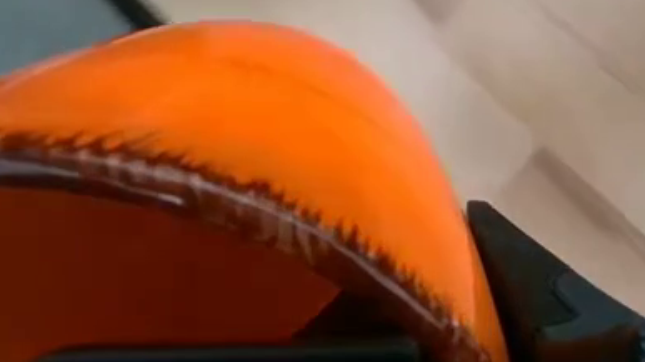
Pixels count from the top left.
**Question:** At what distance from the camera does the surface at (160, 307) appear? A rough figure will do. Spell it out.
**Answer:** Thirteen centimetres.

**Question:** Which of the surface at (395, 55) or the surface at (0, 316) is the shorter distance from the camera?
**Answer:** The surface at (0, 316).

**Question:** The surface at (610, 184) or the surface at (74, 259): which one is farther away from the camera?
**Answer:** The surface at (610, 184).

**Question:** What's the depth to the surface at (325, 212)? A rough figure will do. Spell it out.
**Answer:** Six centimetres.

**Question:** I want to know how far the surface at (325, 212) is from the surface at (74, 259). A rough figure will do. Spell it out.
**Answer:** Eight centimetres.

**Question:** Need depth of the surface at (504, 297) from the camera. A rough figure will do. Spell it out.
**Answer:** Seven centimetres.

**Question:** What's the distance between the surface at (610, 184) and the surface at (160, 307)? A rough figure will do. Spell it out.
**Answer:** Eighteen centimetres.

